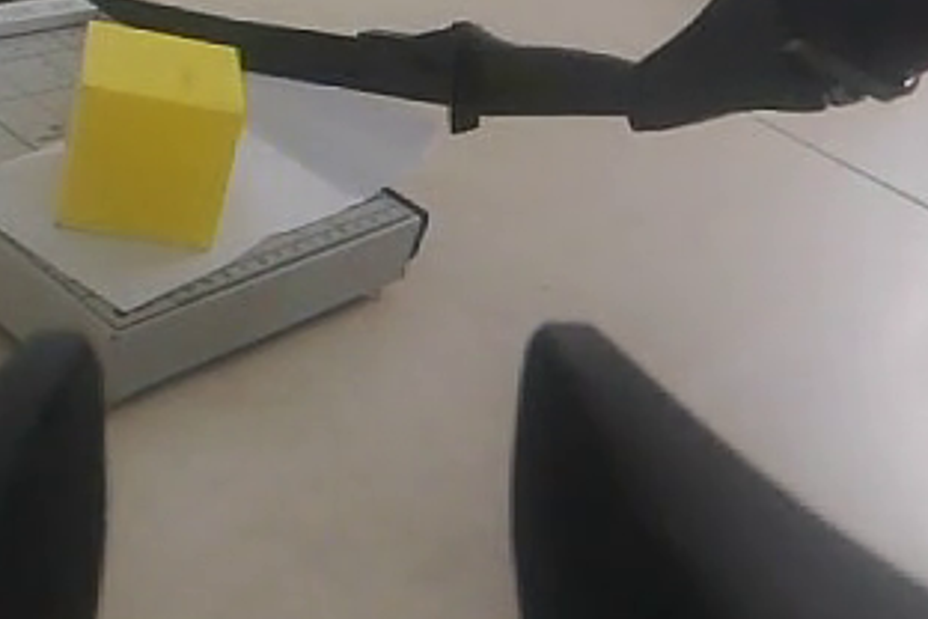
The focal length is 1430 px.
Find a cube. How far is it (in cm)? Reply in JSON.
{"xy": [150, 132], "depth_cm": 52.1}
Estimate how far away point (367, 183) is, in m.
0.62
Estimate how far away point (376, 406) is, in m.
0.55
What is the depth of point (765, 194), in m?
0.82
